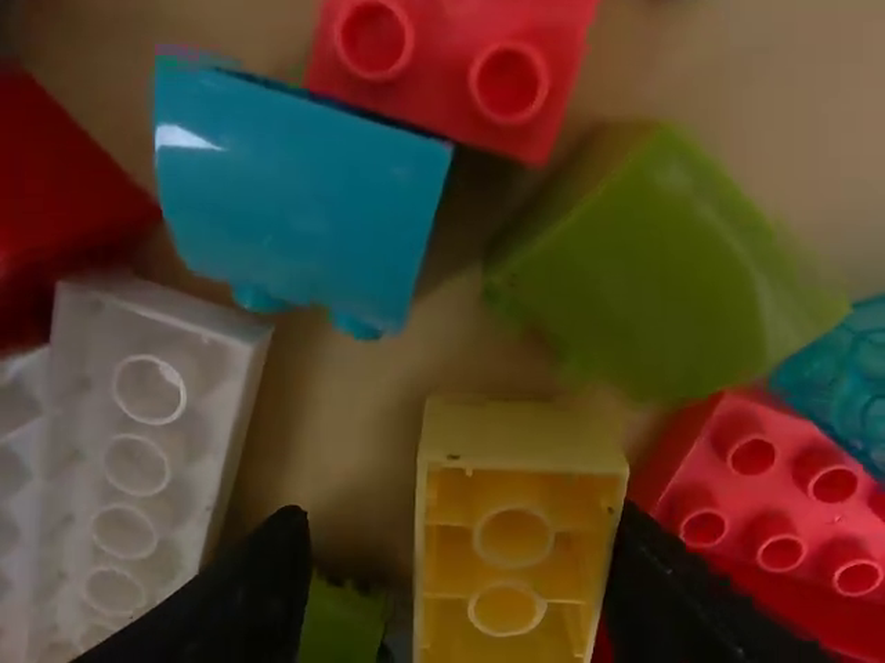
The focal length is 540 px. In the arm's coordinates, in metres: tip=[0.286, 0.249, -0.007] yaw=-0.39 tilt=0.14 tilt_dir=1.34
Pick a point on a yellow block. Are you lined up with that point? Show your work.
Yellow block: pixel (513, 457)
Where the gripper would land: (457, 532)
Offset right in the picture ≈ 0.009 m
Offset up in the picture ≈ 0.019 m
Picture right, in the arm's axes = (cos(yaw), sin(yaw)) = (cos(-0.39), sin(-0.39)) = (0.925, -0.380)
Picture up, in the arm's axes = (-sin(yaw), cos(yaw)) = (0.380, 0.925)
Move = offset right × picture right + offset up × picture up = 0.009 × (0.925, -0.380) + 0.019 × (0.380, 0.925) = (0.016, 0.014) m
Goal = tip + move = (0.286, 0.249) + (0.016, 0.014) = (0.302, 0.263) m
Length of the move = √(0.016² + 0.014²) = 0.021 m
Lined up (within 0.02 m)? 0.021 ≥ 0.02, so no
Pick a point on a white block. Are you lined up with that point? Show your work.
White block: pixel (145, 427)
Where the gripper would land: (457, 532)
Offset right in the picture ≈ -0.055 m
Offset up in the picture ≈ 0.017 m
Picture right, in the arm's axes = (cos(yaw), sin(yaw)) = (cos(-0.39), sin(-0.39)) = (0.925, -0.380)
Picture up, in the arm's axes = (-sin(yaw), cos(yaw)) = (0.380, 0.925)
Move = offset right × picture right + offset up × picture up = -0.055 × (0.925, -0.380) + 0.017 × (0.380, 0.925) = (-0.044, 0.037) m
Goal = tip + move = (0.286, 0.249) + (-0.044, 0.037) = (0.242, 0.286) m
Length of the move = √((-0.044)² + 0.037²) = 0.057 m
Lined up (within 0.02 m)? 0.057 ≥ 0.02, so no
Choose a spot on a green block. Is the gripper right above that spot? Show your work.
Green block: pixel (664, 276)
Where the gripper would land: (457, 532)
Offset right in the picture ≈ 0.026 m
Offset up in the picture ≈ 0.049 m
Picture right, in the arm's axes = (cos(yaw), sin(yaw)) = (cos(-0.39), sin(-0.39)) = (0.925, -0.380)
Picture up, in the arm's axes = (-sin(yaw), cos(yaw)) = (0.380, 0.925)
Move = offset right × picture right + offset up × picture up = 0.026 × (0.925, -0.380) + 0.049 × (0.380, 0.925) = (0.043, 0.035) m
Goal = tip + move = (0.286, 0.249) + (0.043, 0.035) = (0.329, 0.284) m
Length of the move = √(0.043² + 0.035²) = 0.055 m
Lined up (within 0.02 m)? 0.055 ≥ 0.02, so no
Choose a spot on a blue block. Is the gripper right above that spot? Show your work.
Blue block: pixel (297, 194)
Where the gripper would land: (457, 532)
Offset right in the picture ≈ -0.017 m
Offset up in the picture ≈ 0.059 m
Picture right, in the arm's axes = (cos(yaw), sin(yaw)) = (cos(-0.39), sin(-0.39)) = (0.925, -0.380)
Picture up, in the arm's axes = (-sin(yaw), cos(yaw)) = (0.380, 0.925)
Move = offset right × picture right + offset up × picture up = -0.017 × (0.925, -0.380) + 0.059 × (0.380, 0.925) = (0.007, 0.061) m
Goal = tip + move = (0.286, 0.249) + (0.007, 0.061) = (0.293, 0.310) m
Length of the move = √(0.007² + 0.061²) = 0.061 m
Lined up (within 0.02 m)? 0.061 ≥ 0.02, so no
